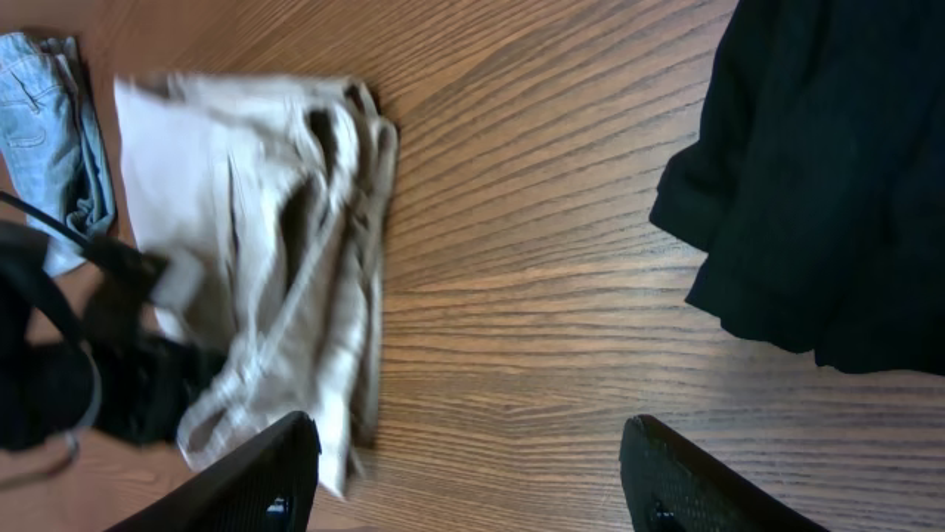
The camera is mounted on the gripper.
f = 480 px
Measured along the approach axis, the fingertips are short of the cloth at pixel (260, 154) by 246 millimetres.
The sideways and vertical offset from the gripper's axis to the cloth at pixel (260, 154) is 139 millimetres to the left and 6 millimetres up.
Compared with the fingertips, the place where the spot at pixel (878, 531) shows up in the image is lower.
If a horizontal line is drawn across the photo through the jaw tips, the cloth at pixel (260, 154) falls above it.
